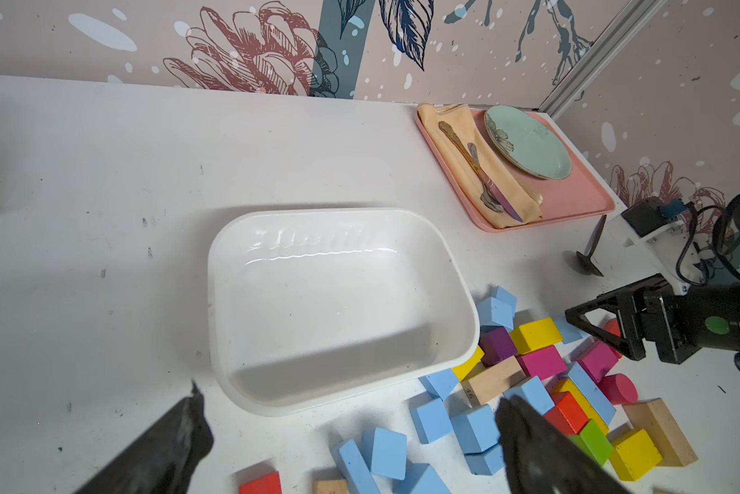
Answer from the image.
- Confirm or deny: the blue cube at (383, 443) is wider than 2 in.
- no
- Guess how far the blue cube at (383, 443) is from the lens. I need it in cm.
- It's roughly 25.2 cm from the lens.
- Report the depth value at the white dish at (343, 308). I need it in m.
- It's about 0.333 m away.
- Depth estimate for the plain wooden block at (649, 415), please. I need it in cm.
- I'd say 35.3 cm.
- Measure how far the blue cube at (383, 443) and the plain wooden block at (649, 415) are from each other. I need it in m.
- Close to 0.337 m.
